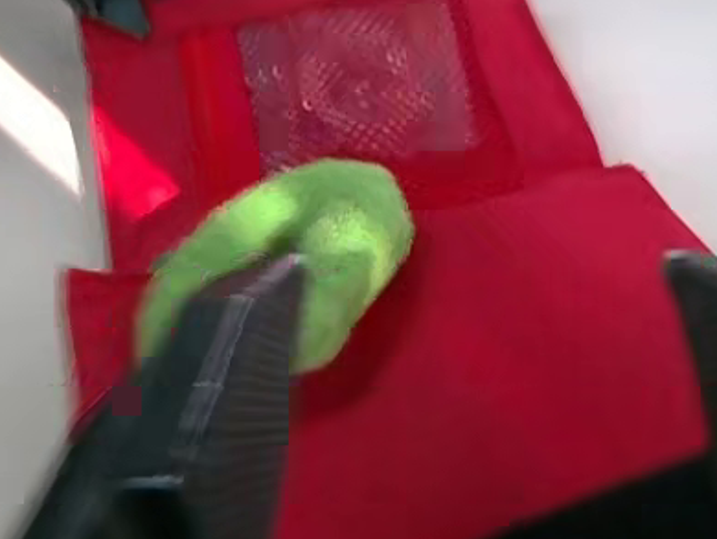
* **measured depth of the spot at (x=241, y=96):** 26.9 centimetres
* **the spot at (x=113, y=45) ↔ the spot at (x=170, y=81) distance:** 2.9 centimetres
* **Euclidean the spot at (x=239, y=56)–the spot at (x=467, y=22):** 9.2 centimetres
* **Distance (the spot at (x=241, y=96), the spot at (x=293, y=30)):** 3.7 centimetres
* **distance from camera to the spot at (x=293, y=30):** 28.2 centimetres
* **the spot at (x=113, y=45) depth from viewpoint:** 28.0 centimetres
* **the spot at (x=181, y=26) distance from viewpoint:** 28.2 centimetres
